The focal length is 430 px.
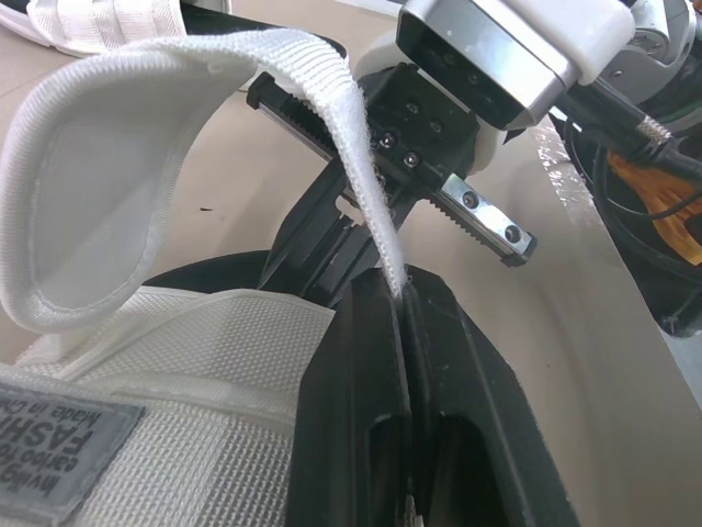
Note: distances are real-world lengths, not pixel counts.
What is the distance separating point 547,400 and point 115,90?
7.14 inches

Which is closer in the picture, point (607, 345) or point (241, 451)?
point (241, 451)

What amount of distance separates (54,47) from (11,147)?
0.31 metres

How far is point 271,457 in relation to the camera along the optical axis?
0.08 m

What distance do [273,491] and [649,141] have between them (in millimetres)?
117

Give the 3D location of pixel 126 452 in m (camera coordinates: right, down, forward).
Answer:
(-0.040, 0.033, 0.075)

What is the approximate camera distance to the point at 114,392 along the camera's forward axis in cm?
8.9

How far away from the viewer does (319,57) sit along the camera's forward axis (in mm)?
73

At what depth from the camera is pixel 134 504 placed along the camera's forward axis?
6.8 centimetres

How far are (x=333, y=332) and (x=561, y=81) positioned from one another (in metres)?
0.07

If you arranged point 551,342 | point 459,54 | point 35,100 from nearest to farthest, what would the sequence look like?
point 35,100 → point 459,54 → point 551,342

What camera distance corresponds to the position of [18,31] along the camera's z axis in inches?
11.67

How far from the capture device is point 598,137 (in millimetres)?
115

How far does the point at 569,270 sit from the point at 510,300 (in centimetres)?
5.7

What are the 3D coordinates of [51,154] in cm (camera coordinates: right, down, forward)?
(-5.0, -1.8, 7.1)

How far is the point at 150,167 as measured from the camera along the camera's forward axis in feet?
0.31

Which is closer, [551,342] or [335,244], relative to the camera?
[335,244]

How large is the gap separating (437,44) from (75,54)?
307 millimetres

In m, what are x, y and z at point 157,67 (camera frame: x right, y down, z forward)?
(-0.031, -0.032, 0.069)

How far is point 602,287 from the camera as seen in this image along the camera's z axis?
0.24 m

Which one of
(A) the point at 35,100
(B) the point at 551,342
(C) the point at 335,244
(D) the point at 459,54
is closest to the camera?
(A) the point at 35,100

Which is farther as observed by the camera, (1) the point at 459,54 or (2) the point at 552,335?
(2) the point at 552,335

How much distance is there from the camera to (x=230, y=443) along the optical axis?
0.08 metres
